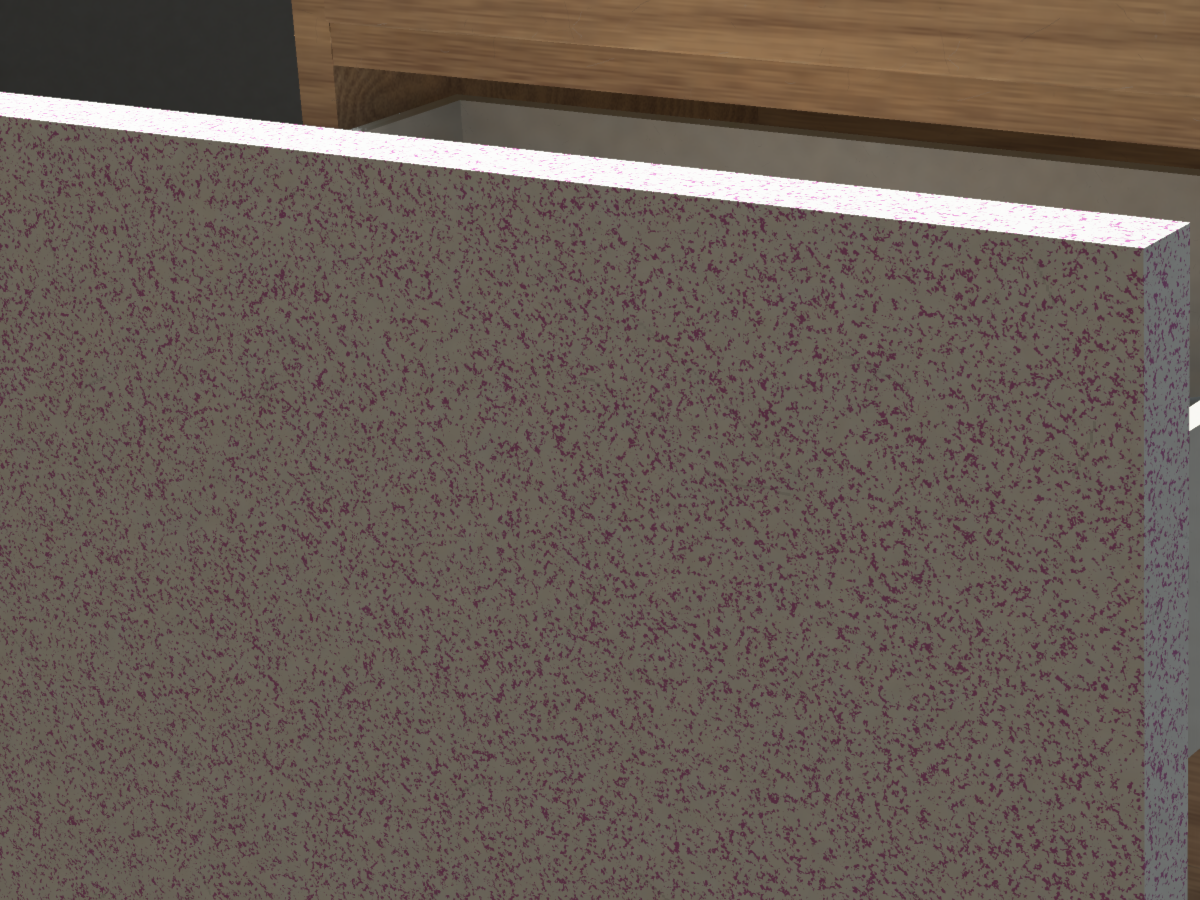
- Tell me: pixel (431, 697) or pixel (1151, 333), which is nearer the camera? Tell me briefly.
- Looks like pixel (1151, 333).
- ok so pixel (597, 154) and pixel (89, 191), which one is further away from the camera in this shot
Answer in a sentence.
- The farther one is pixel (597, 154).
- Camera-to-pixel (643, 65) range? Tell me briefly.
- Depth: 40.8 in.
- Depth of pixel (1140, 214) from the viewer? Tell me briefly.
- Roughly 39.1 in from the viewpoint.
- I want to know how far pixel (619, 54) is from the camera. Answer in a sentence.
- I'd say 41.0 in.
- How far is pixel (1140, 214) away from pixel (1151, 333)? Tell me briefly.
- 17.0 in
